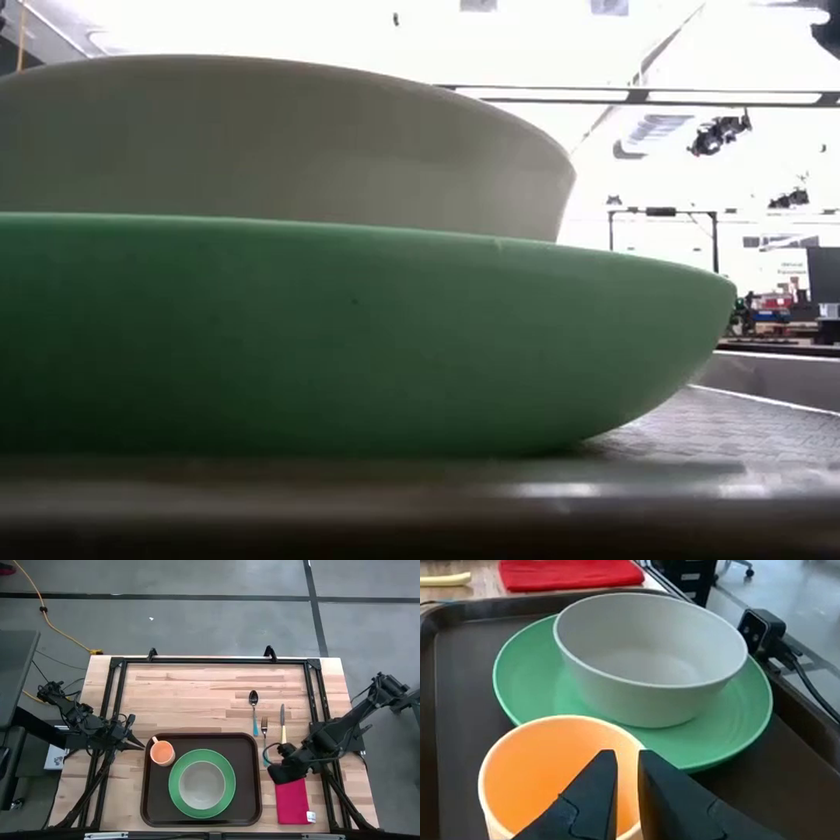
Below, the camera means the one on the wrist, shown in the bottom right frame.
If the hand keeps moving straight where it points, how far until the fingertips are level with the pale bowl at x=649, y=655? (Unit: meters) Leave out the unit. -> 0.318
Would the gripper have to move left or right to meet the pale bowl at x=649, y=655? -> right
